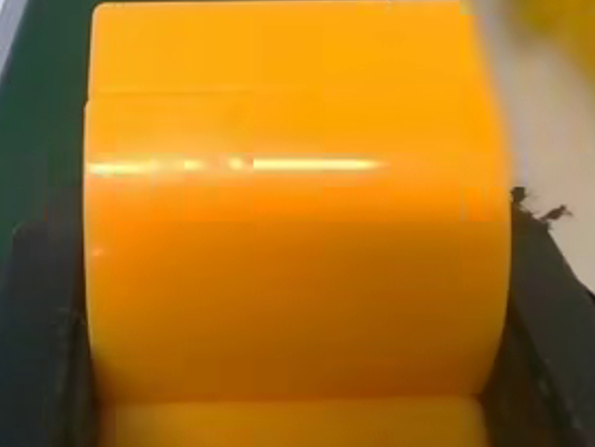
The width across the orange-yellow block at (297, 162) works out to 3 centimetres.
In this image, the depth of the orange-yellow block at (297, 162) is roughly 7 centimetres.
